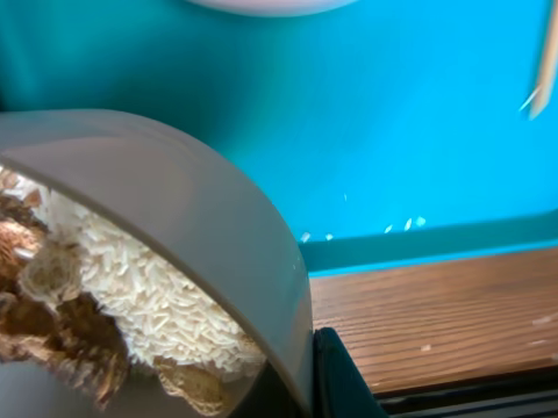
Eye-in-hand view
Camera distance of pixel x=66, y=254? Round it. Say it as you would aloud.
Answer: Ten centimetres.
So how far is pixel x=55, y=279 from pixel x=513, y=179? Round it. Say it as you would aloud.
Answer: Twenty-two centimetres.
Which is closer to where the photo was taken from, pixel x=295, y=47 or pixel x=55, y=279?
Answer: Pixel x=55, y=279.
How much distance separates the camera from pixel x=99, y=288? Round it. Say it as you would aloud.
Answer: Ten centimetres.
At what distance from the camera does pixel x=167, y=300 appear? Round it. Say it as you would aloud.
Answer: Ten centimetres.
